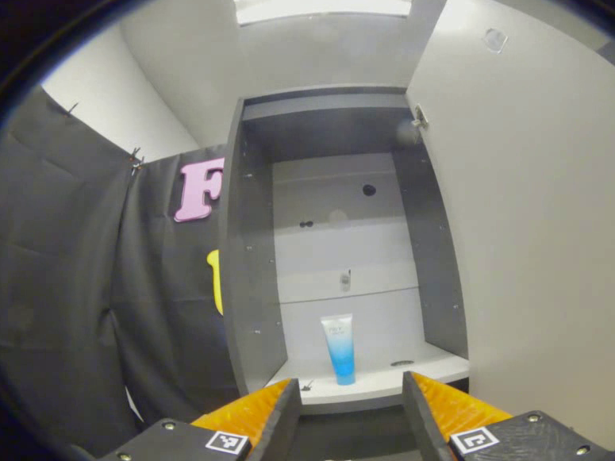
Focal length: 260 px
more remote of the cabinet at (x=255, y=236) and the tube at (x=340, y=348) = the cabinet
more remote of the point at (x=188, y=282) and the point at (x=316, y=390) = the point at (x=188, y=282)
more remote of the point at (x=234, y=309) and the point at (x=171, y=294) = the point at (x=171, y=294)
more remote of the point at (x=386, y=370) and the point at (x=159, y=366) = the point at (x=159, y=366)
